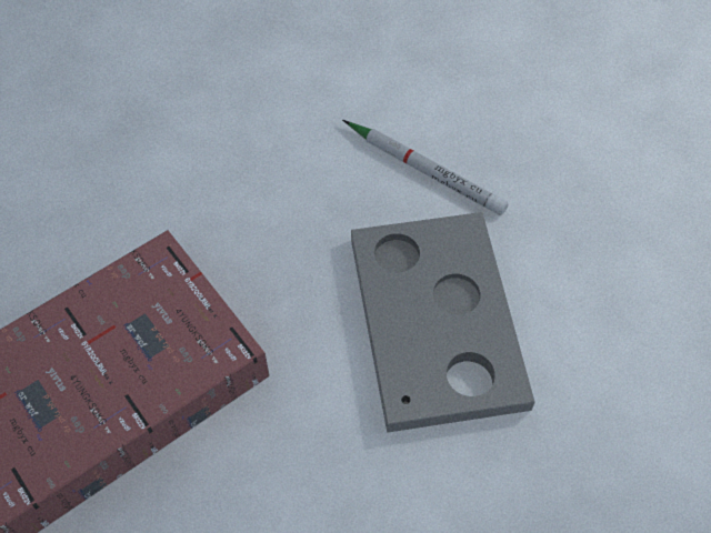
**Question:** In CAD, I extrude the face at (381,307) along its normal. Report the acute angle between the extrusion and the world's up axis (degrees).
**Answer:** 0

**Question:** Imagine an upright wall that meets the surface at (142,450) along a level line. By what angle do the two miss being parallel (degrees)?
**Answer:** 0

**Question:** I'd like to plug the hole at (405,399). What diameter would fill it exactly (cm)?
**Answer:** 0.5

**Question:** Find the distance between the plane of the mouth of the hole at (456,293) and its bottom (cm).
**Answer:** 0.5

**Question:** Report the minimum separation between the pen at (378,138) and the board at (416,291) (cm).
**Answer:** 0.9

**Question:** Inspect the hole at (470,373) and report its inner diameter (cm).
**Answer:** 2.7

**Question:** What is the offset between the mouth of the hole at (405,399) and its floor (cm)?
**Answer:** 0.9

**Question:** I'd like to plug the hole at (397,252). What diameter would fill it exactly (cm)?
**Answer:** 2.8

